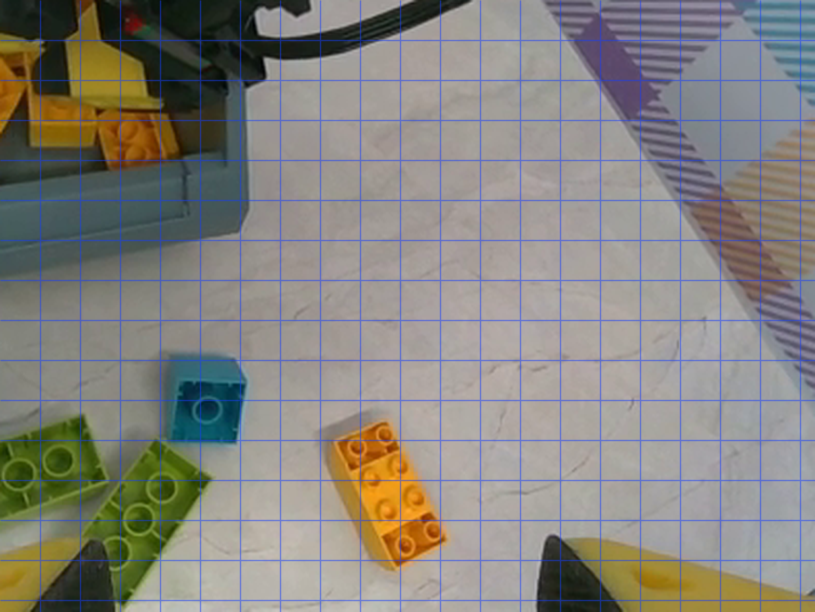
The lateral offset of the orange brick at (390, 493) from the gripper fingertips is 0.032 m right.
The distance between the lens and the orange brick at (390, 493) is 0.371 m.
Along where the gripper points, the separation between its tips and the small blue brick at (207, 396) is 0.230 m.
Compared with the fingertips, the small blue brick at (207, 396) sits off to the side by 0.050 m left.
